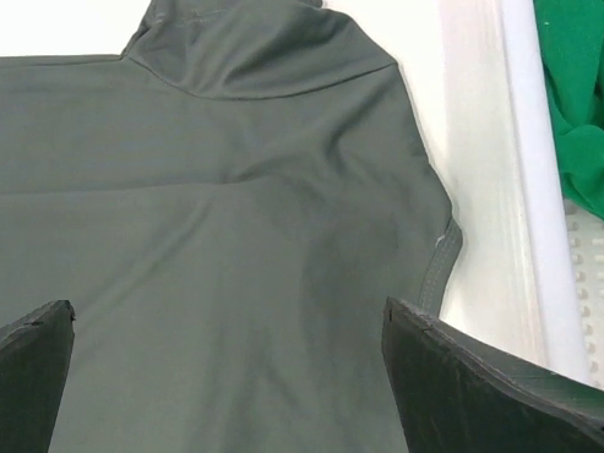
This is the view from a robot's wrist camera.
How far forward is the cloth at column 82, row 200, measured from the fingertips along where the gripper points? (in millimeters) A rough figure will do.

Around 172 mm

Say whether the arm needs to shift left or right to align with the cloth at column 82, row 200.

Left

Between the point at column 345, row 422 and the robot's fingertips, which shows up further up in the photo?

The robot's fingertips

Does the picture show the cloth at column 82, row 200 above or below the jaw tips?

Above

